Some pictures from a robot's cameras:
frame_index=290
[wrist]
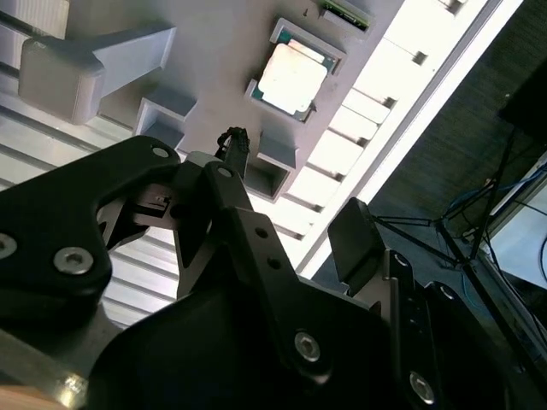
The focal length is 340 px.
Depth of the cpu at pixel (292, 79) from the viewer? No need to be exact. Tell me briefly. Somewhere near 25 centimeters.
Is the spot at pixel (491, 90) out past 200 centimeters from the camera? No.
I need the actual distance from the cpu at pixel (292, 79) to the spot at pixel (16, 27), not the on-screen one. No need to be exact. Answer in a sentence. The distance is about 22 centimeters.
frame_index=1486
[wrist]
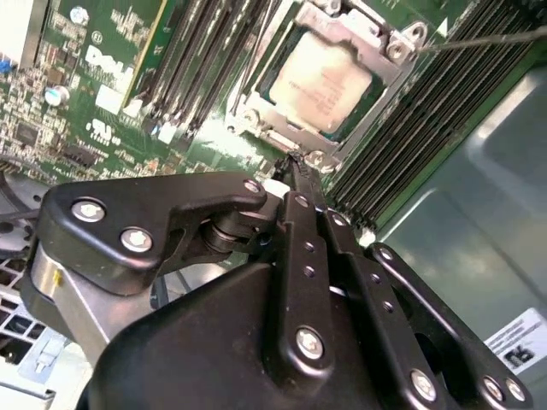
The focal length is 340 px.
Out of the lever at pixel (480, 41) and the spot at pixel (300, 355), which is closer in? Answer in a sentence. It looks like the spot at pixel (300, 355) is nearer.
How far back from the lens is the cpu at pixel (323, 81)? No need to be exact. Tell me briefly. 18 centimeters, roughly.
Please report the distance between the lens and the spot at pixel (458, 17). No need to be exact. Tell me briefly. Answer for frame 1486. About 17 centimeters.
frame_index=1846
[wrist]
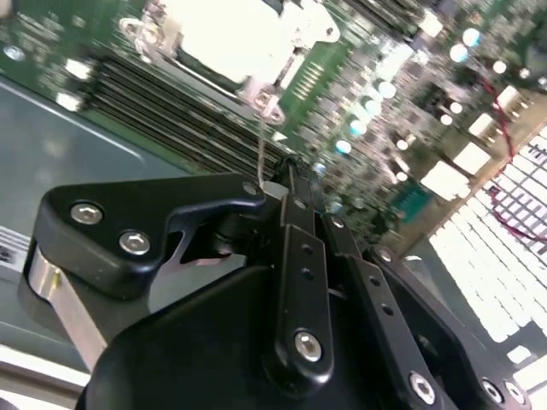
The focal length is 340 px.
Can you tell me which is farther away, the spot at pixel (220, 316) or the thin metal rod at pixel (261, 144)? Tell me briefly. Farther: the thin metal rod at pixel (261, 144)
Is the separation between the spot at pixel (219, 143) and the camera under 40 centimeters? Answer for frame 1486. Yes.
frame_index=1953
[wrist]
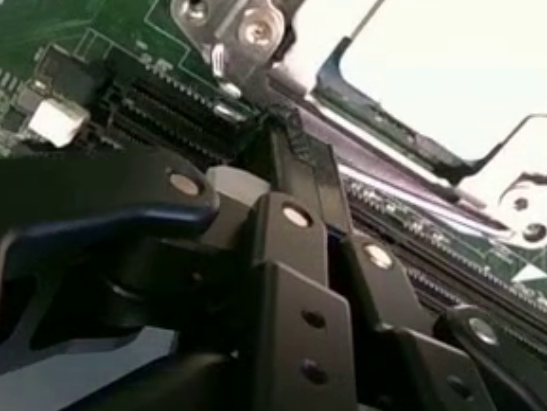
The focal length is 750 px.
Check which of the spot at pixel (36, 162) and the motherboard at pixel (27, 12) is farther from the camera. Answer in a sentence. The motherboard at pixel (27, 12), it's more distant.
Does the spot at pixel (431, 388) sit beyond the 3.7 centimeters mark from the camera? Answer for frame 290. Yes.
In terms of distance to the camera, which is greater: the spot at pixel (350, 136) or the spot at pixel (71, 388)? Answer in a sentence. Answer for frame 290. The spot at pixel (350, 136) is further.
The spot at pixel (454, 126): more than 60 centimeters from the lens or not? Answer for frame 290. Yes.
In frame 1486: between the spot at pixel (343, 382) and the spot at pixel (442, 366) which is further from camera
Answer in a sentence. It's the spot at pixel (442, 366).
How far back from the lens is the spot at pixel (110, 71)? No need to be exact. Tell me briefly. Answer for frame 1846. Close to 19 centimeters.
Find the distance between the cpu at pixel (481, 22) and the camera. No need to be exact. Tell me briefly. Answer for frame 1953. About 15 centimeters from the camera.
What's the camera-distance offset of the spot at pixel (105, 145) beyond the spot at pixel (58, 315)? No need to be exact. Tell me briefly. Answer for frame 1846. 13 centimeters.
